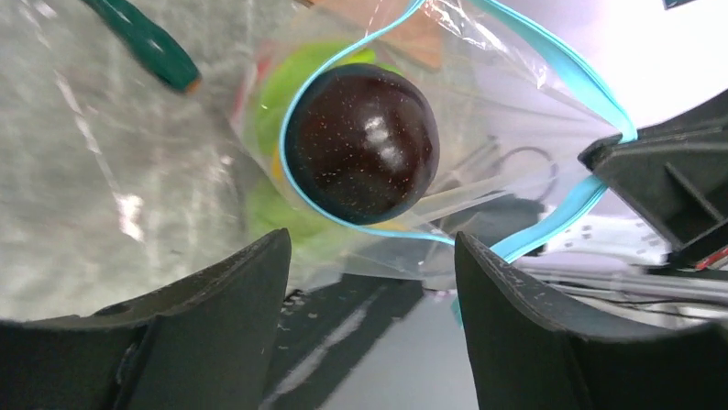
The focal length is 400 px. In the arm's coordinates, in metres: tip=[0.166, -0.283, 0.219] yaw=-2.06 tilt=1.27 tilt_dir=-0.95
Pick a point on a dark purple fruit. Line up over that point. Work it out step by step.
Dark purple fruit: at (363, 143)
Spot straight below the gripper: (132, 239)
Gap right in the image ≈ -0.001 m
Gap up in the image ≈ 0.037 m
Image right, in the arm's axes = (cos(yaw), sin(yaw)) = (cos(-2.06), sin(-2.06)) = (-0.470, -0.883)
Image up, in the arm's axes = (-sin(yaw), cos(yaw)) = (0.883, -0.470)
Move = gap right × image right + gap up × image up = -0.001 × (-0.470, -0.883) + 0.037 × (0.883, -0.470) = (0.033, -0.017) m
Goal = tip + move = (0.166, -0.283) + (0.033, -0.017) = (0.199, -0.300) m
Distance to move = √(0.033² + (-0.017)²) = 0.037 m
Already lined up (within 0.02 m)? 0.037 ≥ 0.02, so no
